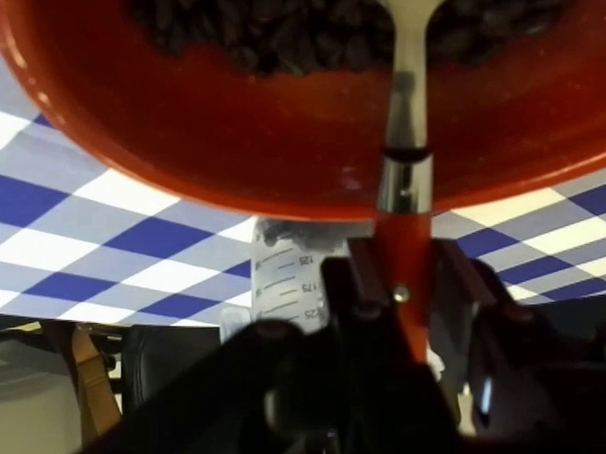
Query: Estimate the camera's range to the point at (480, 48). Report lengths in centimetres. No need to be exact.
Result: It's roughly 18 centimetres from the lens.
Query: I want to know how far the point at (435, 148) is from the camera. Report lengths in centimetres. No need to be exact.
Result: The point at (435, 148) sits about 19 centimetres away.
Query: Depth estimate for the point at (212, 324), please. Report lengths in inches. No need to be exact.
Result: About 20 inches.
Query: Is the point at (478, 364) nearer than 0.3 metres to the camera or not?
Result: Yep.
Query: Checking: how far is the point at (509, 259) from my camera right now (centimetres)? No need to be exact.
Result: About 44 centimetres from the camera.
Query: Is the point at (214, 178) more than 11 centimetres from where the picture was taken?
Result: Yep.
